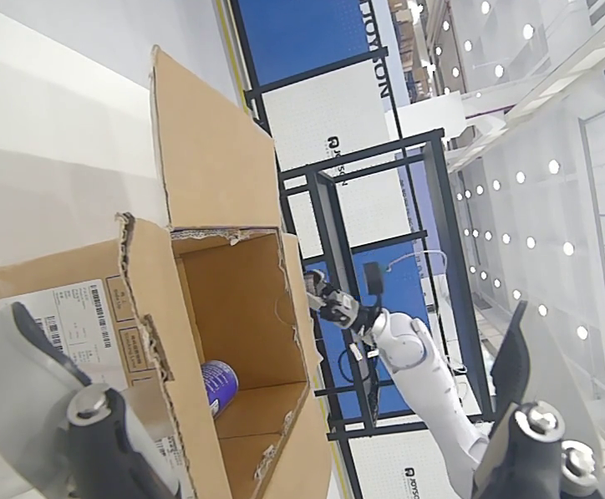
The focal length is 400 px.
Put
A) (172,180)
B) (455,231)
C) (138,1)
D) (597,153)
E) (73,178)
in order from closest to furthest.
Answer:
(172,180), (73,178), (455,231), (138,1), (597,153)

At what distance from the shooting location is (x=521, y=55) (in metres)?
5.114

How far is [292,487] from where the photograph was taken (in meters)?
0.378

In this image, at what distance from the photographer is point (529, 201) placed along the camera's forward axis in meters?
5.916

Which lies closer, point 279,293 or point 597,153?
point 279,293

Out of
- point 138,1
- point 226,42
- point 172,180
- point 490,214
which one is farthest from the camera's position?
point 490,214

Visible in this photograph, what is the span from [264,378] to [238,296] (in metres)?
0.126

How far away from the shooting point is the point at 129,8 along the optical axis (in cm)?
198.8

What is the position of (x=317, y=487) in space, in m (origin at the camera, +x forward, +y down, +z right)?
(0.457, 0.288, 0.018)

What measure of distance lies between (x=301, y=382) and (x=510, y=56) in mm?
6108

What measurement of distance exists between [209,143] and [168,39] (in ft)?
7.677

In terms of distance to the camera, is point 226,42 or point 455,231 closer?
point 455,231

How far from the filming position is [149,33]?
6.954 ft

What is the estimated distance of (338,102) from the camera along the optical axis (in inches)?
126.52

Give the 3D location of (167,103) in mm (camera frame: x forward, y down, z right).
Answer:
(279, -97, -90)

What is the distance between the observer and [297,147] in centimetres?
330.3

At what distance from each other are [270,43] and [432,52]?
368.4 cm

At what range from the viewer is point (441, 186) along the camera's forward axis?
1040mm

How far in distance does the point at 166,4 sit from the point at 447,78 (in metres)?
4.859

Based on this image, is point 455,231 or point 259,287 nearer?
point 259,287

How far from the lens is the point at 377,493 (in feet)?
9.677

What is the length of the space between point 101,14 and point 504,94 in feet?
15.556

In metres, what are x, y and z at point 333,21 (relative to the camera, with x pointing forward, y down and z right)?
(3.188, -1.741, 0.242)
